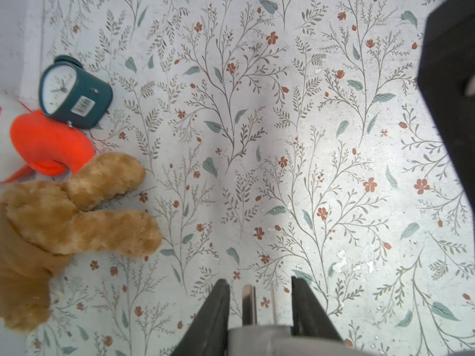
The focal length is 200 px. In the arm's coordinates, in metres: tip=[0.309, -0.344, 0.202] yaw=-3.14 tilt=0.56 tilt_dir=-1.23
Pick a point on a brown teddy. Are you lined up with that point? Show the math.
Brown teddy: at (49, 226)
Where the gripper would land: (266, 288)
Offset right in the picture: about -0.290 m
Offset up in the picture: about -0.001 m
Picture right, in the arm's axes = (cos(yaw), sin(yaw)) = (cos(-3.14), sin(-3.14)) = (-1.000, -0.002)
Picture up, in the arm's axes = (-sin(yaw), cos(yaw)) = (0.002, -1.000)
Move = offset right * picture right + offset up * picture up = -0.290 * (-1.000, -0.002) + (-0.001) * (0.002, -1.000) = (0.290, 0.002) m
Target = tip + move = (0.309, -0.344) + (0.290, 0.002) = (0.599, -0.342) m
Length of the move = sqrt(0.290^2 + 0.002^2) = 0.290 m
Lined up (within 0.02 m)? 0.290 >= 0.02, so no
